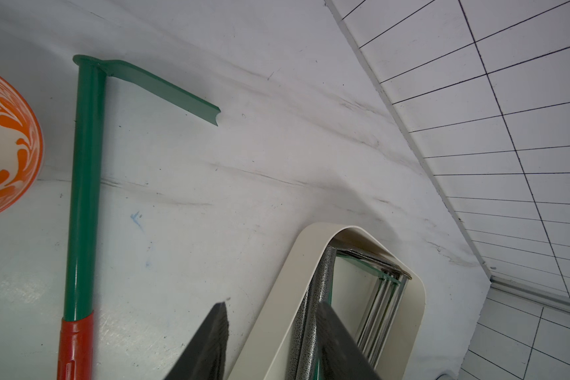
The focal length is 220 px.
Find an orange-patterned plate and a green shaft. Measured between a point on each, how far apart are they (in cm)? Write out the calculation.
Orange-patterned plate: pixel (1, 133), depth ~ 18.9 cm
Green shaft: pixel (92, 77), depth ~ 20.6 cm
Gap across the image ~ 8.2 cm
Depth gap = 20.6 - 18.9 = 1.7 cm
Total distance = sqrt(gap across the image**2 + depth gap**2) = sqrt(8.2**2 + 1.7**2) = 8.4 cm
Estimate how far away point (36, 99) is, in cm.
20.8
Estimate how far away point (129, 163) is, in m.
0.244
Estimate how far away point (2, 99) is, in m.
0.176
